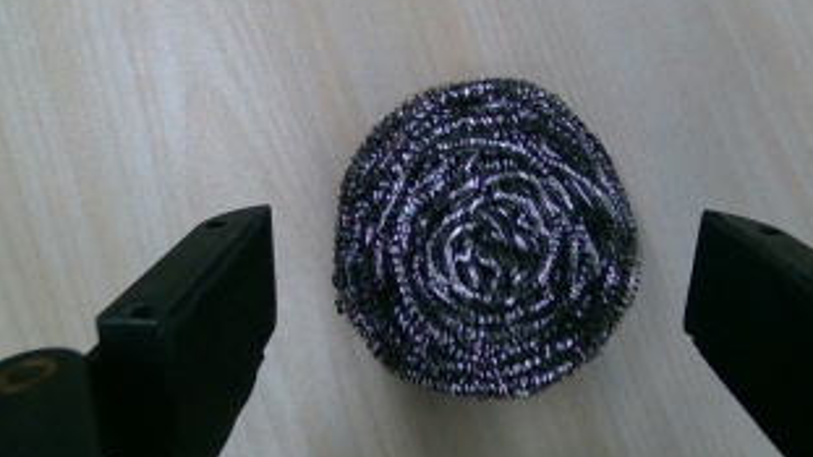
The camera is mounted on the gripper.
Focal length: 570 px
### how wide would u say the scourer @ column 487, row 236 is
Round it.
2 in

